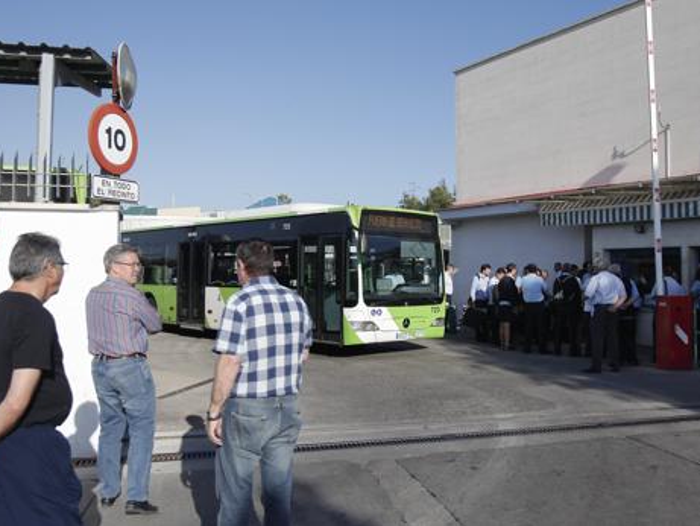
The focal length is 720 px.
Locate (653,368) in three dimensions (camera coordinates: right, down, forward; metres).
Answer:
(5.35, 1.86, 12.44)

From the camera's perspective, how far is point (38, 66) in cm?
754

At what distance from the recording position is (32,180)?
6.80 metres

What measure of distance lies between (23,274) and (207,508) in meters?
2.76

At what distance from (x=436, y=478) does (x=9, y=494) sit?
3.73 metres

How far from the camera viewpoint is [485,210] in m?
20.7

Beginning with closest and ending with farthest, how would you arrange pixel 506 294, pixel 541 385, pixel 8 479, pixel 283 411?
pixel 8 479, pixel 283 411, pixel 541 385, pixel 506 294

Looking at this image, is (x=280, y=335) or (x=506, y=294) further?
(x=506, y=294)

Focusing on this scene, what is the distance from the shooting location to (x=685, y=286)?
15.3 metres

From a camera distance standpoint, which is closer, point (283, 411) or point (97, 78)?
point (283, 411)

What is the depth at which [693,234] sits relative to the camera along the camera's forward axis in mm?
15069

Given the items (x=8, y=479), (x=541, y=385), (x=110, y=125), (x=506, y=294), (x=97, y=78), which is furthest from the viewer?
(x=506, y=294)

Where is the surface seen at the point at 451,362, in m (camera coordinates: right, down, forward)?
(1.89, 1.85, 13.27)

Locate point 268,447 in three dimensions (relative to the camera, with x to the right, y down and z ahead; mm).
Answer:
(-445, 1005, 3935)

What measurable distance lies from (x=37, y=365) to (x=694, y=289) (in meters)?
13.2

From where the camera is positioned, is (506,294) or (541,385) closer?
(541,385)

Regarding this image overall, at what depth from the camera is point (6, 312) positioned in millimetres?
3211

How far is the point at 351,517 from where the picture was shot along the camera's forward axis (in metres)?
5.19

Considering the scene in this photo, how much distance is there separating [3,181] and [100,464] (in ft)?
9.37

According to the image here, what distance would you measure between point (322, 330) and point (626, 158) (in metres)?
8.66

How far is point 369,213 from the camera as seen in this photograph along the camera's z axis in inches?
554

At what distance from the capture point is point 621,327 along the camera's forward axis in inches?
516

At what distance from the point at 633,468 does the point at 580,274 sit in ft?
32.7
